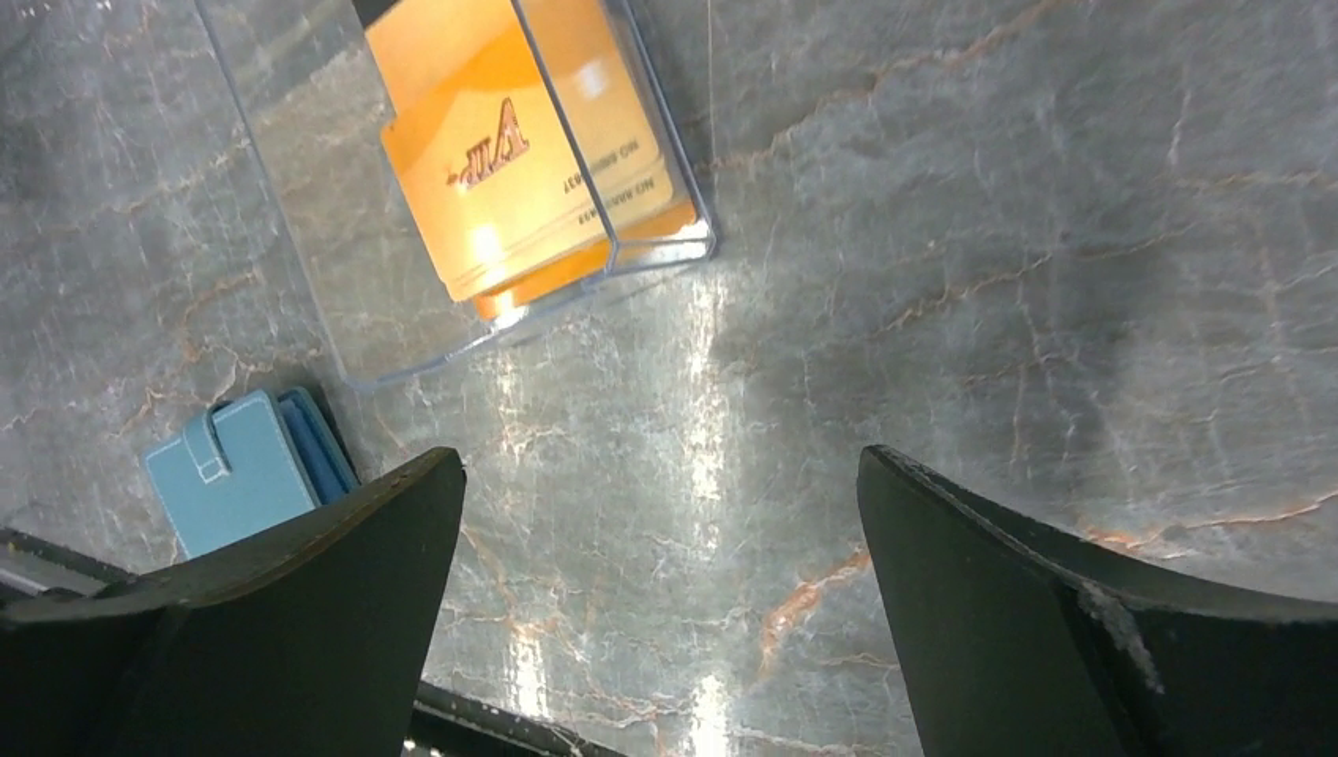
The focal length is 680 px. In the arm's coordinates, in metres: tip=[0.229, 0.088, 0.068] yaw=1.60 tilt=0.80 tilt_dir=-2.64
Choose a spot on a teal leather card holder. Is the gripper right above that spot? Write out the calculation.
Teal leather card holder: at (253, 466)
Where the gripper would land: (750, 402)
Gap right in the image ≈ -0.203 m
Gap up in the image ≈ -0.041 m
Image right, in the arm's axes = (cos(yaw), sin(yaw)) = (cos(1.60), sin(1.60)) = (-0.029, 1.000)
Image up, in the arm's axes = (-sin(yaw), cos(yaw)) = (-1.000, -0.029)
Move = gap right · image right + gap up · image up = -0.203 · (-0.029, 1.000) + (-0.041) · (-1.000, -0.029) = (0.047, -0.202) m
Goal = tip + move = (0.229, 0.088) + (0.047, -0.202) = (0.276, -0.114) m
Length of the move = √(0.047² + (-0.202)²) = 0.207 m
Lined up (within 0.02 m)? 0.207 ≥ 0.02, so no
